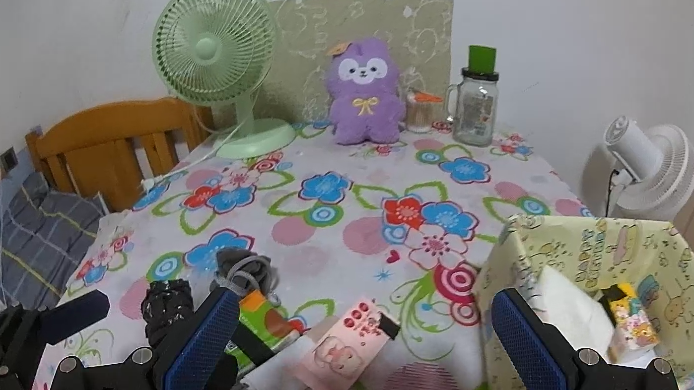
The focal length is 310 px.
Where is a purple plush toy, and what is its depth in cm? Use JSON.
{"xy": [368, 108], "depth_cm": 52.7}
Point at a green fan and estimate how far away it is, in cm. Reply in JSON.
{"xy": [213, 41], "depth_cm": 37.0}
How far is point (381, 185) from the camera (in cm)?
43.4
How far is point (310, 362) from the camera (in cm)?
19.4
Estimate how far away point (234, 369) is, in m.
0.110
